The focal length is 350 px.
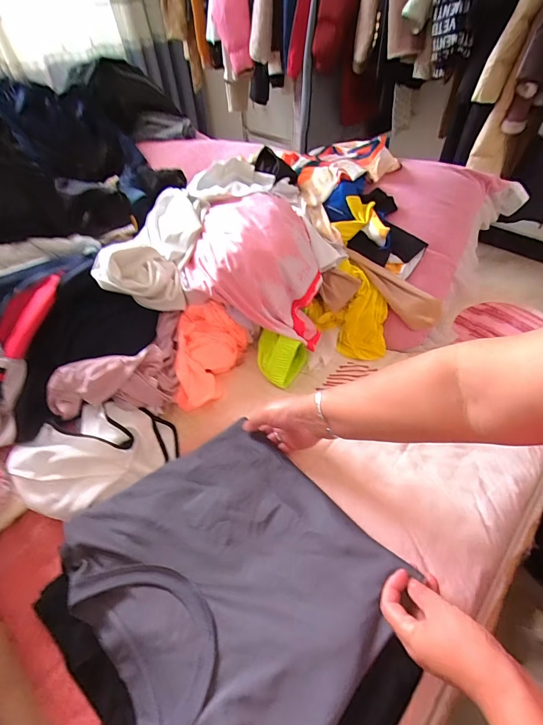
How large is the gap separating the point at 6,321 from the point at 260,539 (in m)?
0.507

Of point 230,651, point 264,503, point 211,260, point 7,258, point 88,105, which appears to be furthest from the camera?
point 88,105

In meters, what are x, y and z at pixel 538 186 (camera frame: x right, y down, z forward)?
(0.951, -0.626, 1.259)

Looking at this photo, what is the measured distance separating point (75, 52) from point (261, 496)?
2.773m

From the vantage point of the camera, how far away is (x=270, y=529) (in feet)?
1.497

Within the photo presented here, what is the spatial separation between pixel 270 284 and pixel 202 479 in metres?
0.317

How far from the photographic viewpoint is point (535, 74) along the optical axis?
940 millimetres

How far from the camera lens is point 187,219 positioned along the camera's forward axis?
662 millimetres

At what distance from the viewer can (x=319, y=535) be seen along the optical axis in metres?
0.442

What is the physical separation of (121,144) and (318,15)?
1.006 m

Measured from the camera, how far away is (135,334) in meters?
0.603

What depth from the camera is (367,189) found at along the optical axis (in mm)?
734

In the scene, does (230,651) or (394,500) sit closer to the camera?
(230,651)

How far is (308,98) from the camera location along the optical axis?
4.899ft

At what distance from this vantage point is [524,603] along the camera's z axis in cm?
78.0

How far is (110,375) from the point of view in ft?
1.708

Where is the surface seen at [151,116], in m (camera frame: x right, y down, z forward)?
(-0.376, -0.768, 1.103)

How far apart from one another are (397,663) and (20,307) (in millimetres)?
687

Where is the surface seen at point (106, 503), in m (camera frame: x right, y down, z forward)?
(-0.222, 0.190, 0.474)

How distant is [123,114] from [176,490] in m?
1.141

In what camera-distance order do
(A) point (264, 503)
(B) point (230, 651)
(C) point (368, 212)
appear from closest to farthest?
1. (B) point (230, 651)
2. (A) point (264, 503)
3. (C) point (368, 212)

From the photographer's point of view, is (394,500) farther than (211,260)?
No

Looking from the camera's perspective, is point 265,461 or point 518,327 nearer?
point 265,461
